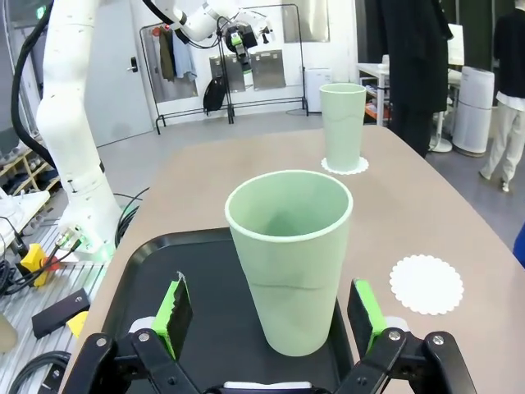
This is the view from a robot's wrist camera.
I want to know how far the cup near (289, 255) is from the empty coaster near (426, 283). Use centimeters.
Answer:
Roughly 23 cm in a straight line.
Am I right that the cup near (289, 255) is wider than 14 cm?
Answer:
No.
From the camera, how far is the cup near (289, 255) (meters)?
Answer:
I'd estimate 0.17 m.
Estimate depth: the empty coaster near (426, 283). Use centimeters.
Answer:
About 31 cm.
